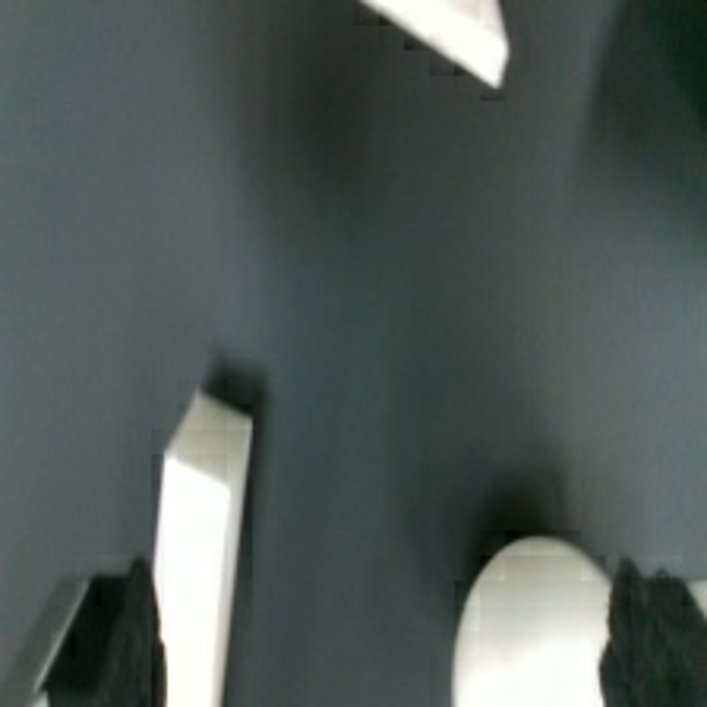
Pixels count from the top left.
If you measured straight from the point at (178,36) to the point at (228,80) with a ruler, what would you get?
About 0.018 meters.

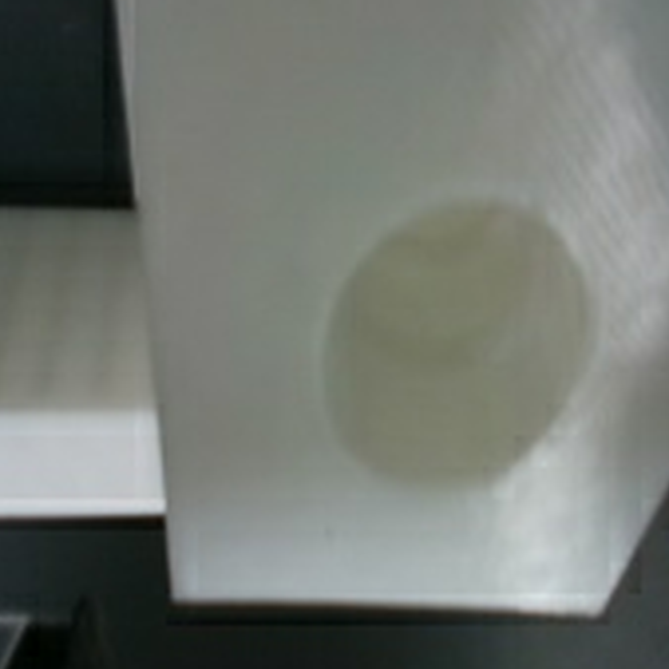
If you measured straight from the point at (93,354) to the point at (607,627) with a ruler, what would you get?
About 0.198 meters.

